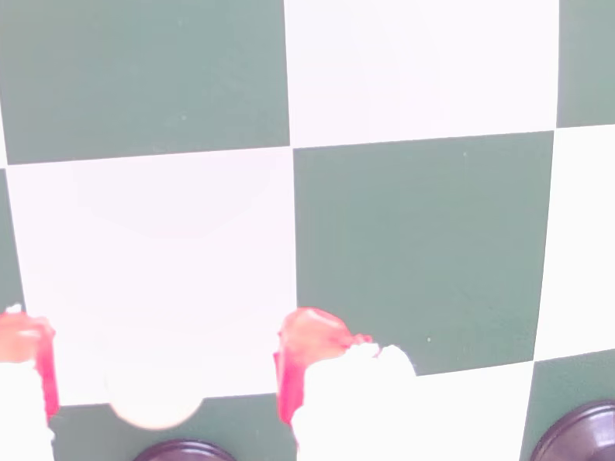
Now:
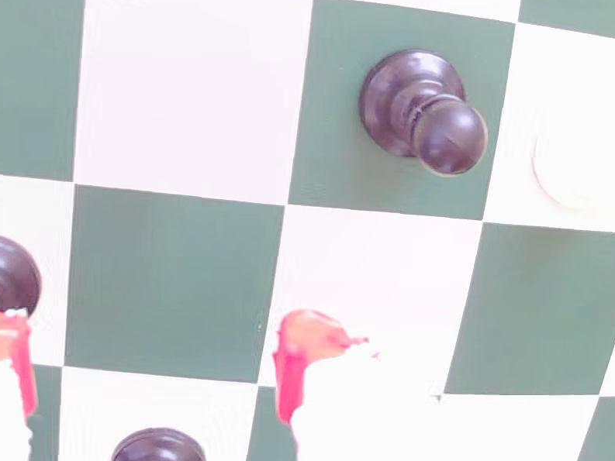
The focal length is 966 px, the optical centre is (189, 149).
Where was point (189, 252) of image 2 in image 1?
out of view
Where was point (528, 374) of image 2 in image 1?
out of view
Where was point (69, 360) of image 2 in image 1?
out of view
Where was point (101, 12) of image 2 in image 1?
out of view
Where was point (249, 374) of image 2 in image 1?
out of view
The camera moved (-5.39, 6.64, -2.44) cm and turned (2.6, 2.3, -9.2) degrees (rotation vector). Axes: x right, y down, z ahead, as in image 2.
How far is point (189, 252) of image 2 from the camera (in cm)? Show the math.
Match in image 1: out of view, so can't triangulate
Depth by eye ≈ 17.0 cm
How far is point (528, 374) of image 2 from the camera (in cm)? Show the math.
Match in image 1: out of view, so can't triangulate
Depth by eye ≈ 17.9 cm
